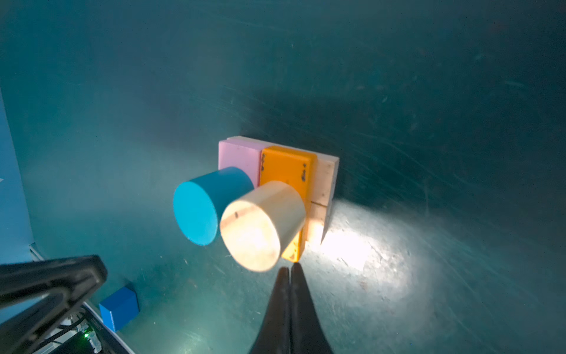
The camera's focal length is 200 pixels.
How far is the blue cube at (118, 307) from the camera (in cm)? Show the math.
True size: about 4.0 cm
Opposite edges: (110, 295), (128, 321)
Size in the image = sqrt((128 - 110)^2 + (321 - 295)^2) = 32 px
Distance = focal length * true size / size in the image = 200 * 4.0 / 32 = 25.0 cm
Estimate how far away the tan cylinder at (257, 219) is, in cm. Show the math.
True size: about 2.8 cm
Opposite edges: (233, 201), (289, 243)
Size in the image = sqrt((289 - 233)^2 + (243 - 201)^2) = 70 px
Distance = focal length * true size / size in the image = 200 * 2.8 / 70 = 8.0 cm
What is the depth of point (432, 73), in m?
0.092
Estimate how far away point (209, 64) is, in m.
0.146
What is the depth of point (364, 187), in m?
0.115
